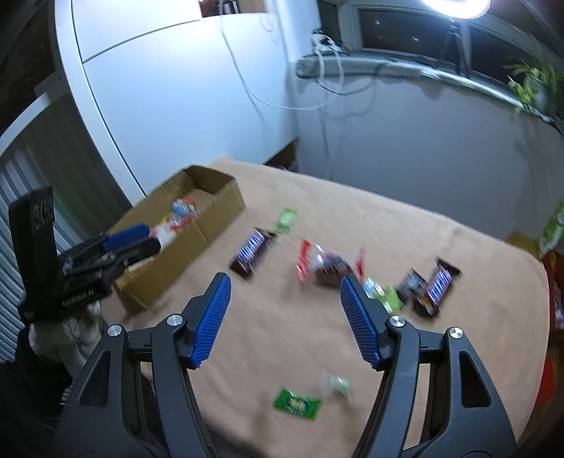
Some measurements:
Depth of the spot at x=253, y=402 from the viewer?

17.2 centimeters.

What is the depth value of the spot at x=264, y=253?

30.9 centimeters.

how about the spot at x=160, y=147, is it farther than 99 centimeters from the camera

No.

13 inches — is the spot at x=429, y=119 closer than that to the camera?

No.

